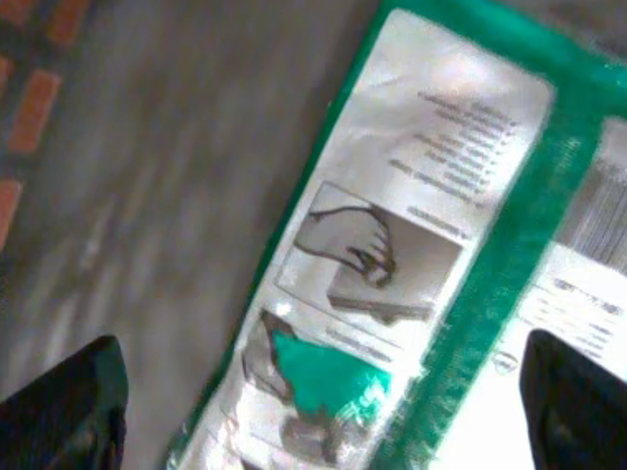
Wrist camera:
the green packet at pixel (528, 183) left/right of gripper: right
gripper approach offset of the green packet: 3.4 inches
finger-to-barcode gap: 5.0 inches
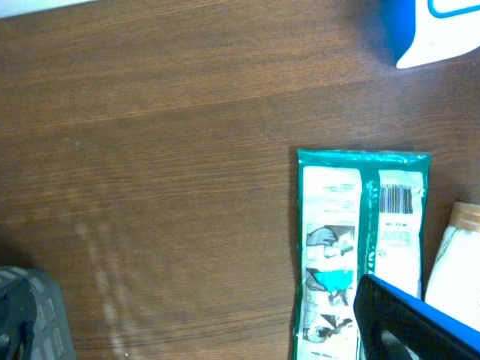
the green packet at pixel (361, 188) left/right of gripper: right
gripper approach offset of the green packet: 9.3 inches
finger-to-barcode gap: 12.9 inches
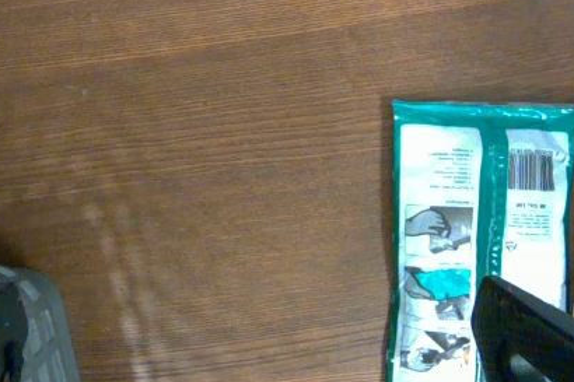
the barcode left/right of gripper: right
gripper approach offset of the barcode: 9.2 inches
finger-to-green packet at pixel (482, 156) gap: 12.1 inches
